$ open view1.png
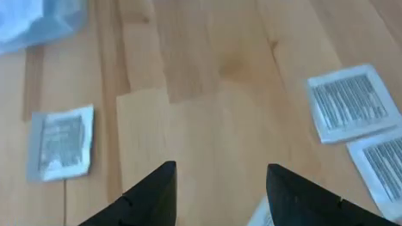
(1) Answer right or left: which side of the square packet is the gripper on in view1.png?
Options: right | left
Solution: right
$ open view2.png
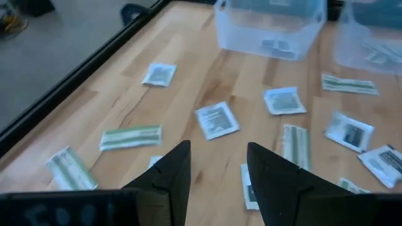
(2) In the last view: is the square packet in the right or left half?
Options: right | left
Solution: right
